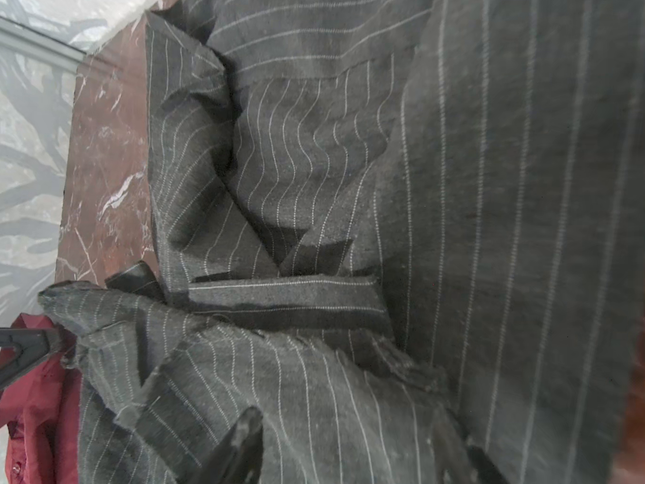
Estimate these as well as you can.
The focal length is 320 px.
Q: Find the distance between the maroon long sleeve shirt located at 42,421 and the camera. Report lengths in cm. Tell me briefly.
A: Around 35.6 centimetres.
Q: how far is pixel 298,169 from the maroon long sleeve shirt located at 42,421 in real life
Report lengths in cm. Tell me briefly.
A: Close to 38.9 centimetres.
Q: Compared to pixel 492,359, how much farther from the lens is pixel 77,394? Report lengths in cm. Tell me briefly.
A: By about 26.5 centimetres.
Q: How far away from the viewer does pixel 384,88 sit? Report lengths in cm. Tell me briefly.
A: 15.2 centimetres or so.
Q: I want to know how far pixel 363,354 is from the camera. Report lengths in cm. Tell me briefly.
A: It's roughly 12.1 centimetres from the lens.
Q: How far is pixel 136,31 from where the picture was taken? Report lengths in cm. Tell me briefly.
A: It's about 36.5 centimetres away.
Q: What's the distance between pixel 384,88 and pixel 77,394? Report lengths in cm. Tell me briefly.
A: Around 44.4 centimetres, point to point.
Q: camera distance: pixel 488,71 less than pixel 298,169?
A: yes
